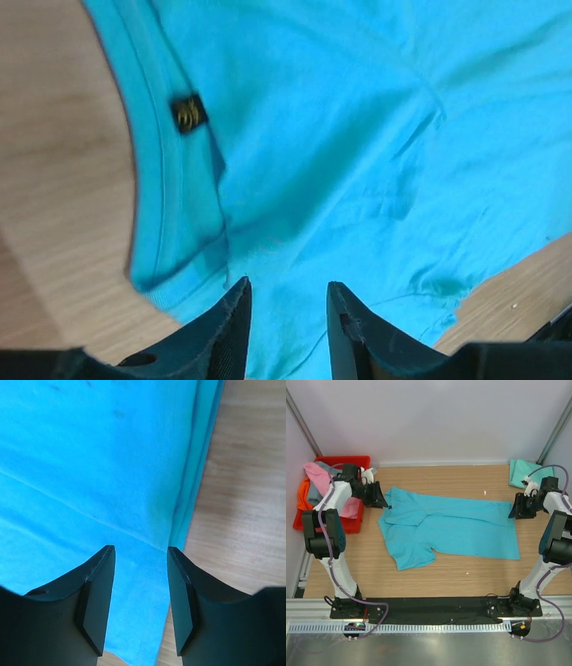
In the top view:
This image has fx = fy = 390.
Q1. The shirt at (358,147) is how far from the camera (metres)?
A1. about 0.251 m

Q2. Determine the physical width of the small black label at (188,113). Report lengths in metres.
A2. about 0.017 m

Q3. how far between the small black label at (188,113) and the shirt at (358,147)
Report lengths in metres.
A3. about 0.111 m

